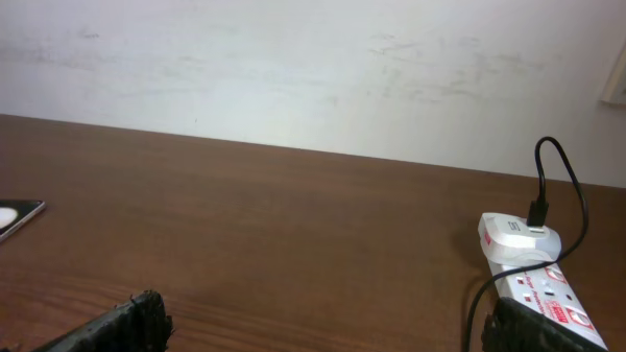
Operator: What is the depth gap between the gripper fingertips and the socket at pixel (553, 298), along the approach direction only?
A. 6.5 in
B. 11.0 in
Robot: A
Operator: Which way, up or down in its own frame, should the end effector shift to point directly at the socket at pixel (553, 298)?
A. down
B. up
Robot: A
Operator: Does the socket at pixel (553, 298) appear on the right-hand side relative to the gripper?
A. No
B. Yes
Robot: B
